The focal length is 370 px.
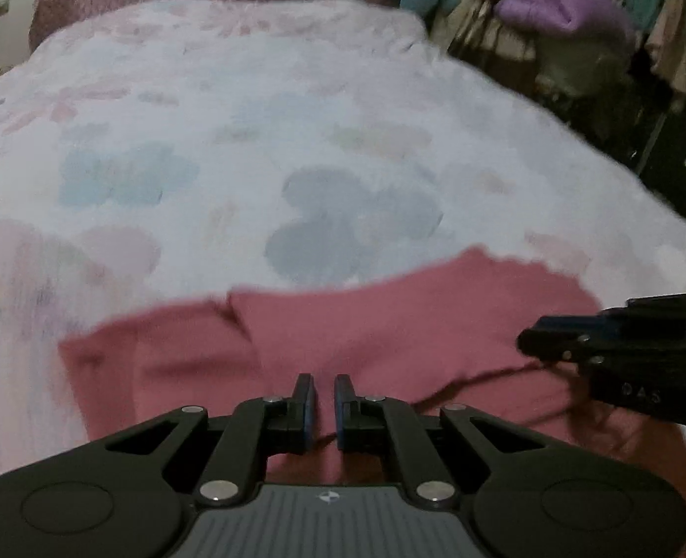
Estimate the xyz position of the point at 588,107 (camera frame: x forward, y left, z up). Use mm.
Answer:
(1428, -1259, 886)

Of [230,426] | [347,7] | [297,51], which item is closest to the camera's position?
[230,426]

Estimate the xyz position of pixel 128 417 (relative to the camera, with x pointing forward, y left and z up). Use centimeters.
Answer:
(14.0, 9.8, -6.3)

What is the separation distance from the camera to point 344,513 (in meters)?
0.05

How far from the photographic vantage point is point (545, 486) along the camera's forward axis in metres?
0.06

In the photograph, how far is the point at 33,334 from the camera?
15.2cm

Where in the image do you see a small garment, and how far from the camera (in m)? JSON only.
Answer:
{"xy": [376, 331], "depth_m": 0.195}

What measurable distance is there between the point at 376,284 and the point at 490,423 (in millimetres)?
157

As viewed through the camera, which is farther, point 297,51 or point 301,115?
point 297,51

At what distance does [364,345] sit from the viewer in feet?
0.61

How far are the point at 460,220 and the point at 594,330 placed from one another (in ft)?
0.66

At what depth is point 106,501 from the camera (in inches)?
1.84

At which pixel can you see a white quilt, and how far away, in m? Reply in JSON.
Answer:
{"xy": [238, 129], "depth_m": 0.418}

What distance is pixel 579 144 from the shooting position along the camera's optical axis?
719 millimetres

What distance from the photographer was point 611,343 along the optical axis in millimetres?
156

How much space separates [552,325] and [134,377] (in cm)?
22.7

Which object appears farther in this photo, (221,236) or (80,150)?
(80,150)

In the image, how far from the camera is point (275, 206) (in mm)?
311

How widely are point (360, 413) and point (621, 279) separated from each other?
1.340ft
